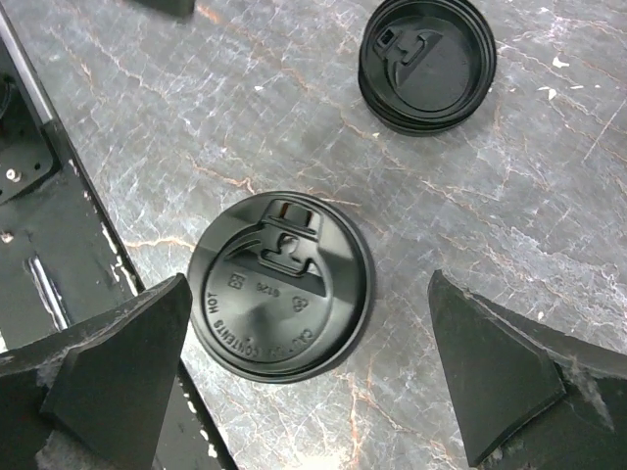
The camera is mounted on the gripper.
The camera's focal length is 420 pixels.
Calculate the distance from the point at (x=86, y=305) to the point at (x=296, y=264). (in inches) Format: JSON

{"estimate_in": 9}

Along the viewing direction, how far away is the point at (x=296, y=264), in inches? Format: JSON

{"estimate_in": 7}

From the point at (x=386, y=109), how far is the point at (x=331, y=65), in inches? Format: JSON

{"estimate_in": 3}

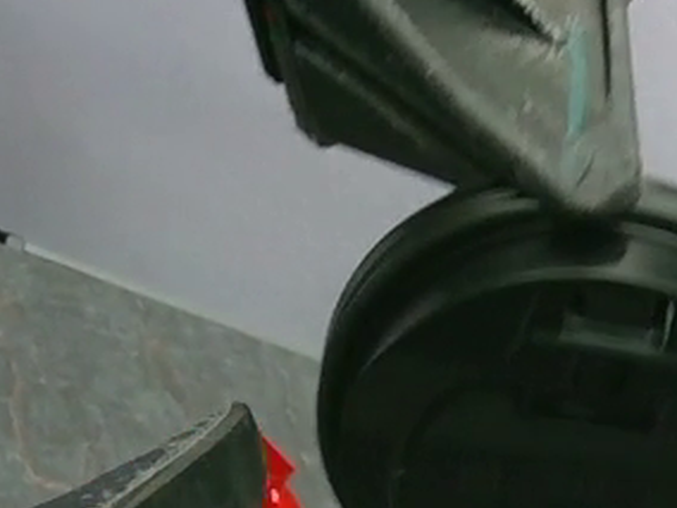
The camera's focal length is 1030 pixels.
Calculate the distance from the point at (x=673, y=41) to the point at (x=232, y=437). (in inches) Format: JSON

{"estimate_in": 29}

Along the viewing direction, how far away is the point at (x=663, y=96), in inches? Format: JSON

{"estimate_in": 32}

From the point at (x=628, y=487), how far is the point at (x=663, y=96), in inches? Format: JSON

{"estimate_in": 28}

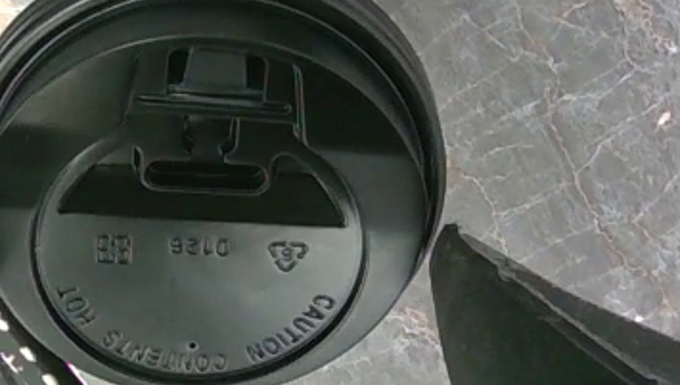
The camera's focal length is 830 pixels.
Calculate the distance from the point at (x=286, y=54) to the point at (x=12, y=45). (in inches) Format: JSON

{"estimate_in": 2}

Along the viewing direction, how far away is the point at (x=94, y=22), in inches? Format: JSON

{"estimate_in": 5}

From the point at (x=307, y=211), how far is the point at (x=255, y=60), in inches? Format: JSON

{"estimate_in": 1}

